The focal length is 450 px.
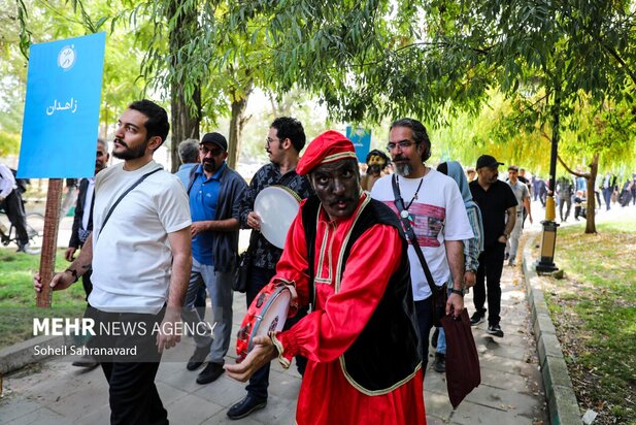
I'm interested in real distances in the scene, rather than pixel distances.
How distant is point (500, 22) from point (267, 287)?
3033 mm

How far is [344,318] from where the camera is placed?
161 centimetres

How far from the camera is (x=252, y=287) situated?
3.54m

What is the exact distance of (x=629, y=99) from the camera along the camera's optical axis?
4570 mm

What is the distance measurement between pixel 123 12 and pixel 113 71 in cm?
478

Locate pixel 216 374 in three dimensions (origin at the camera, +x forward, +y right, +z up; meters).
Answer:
(3.96, -0.90, -1.44)

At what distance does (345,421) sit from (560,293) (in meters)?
6.41

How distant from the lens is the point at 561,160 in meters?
13.0

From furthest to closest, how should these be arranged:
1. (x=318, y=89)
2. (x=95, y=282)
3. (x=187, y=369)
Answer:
1. (x=318, y=89)
2. (x=187, y=369)
3. (x=95, y=282)

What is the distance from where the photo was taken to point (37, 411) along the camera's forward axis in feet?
11.1

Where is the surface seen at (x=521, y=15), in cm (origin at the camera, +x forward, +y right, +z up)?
(321, 146, 141)

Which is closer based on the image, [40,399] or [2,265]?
[40,399]

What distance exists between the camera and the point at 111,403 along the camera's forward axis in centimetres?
234

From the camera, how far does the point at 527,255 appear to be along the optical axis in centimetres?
1038

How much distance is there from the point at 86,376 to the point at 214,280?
55.6 inches

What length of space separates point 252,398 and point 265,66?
368cm

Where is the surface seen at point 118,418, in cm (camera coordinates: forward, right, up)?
(232, -104, -107)

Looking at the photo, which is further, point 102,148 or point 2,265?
point 2,265

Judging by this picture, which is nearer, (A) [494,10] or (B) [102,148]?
(A) [494,10]

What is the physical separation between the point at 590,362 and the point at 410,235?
271 centimetres

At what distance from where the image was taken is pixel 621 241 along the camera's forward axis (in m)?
12.4

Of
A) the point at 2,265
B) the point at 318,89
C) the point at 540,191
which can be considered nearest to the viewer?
the point at 318,89

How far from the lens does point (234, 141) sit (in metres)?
9.70
